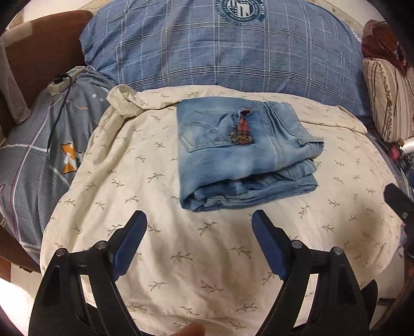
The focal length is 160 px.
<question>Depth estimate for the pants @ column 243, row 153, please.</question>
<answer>About 17.0 cm.</answer>
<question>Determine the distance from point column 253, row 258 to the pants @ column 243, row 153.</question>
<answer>About 12.5 cm.</answer>
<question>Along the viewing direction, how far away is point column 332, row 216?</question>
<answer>About 17.1 cm.</answer>
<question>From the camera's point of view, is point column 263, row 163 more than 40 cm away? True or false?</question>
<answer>False.</answer>
